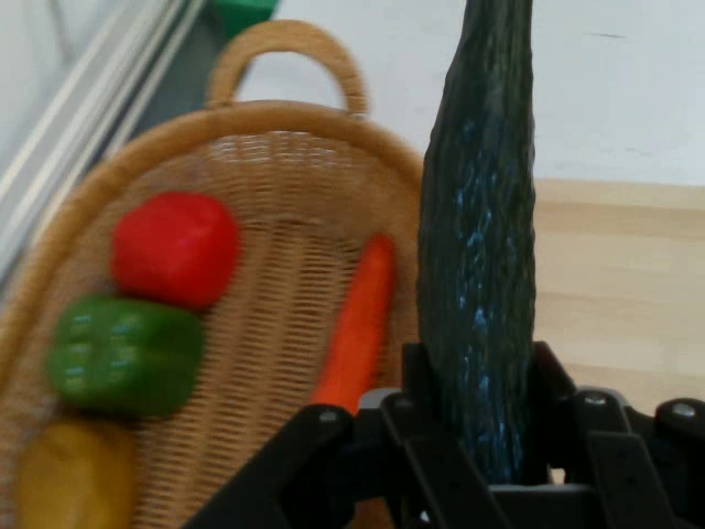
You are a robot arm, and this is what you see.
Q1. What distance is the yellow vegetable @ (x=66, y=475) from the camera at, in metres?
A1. 0.342 m

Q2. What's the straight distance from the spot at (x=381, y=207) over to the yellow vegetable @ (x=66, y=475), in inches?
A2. 9.6 in

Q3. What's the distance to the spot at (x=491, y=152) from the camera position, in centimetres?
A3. 15.6 cm

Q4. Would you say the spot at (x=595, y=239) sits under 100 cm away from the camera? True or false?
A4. True

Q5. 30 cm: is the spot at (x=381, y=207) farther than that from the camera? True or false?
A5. True

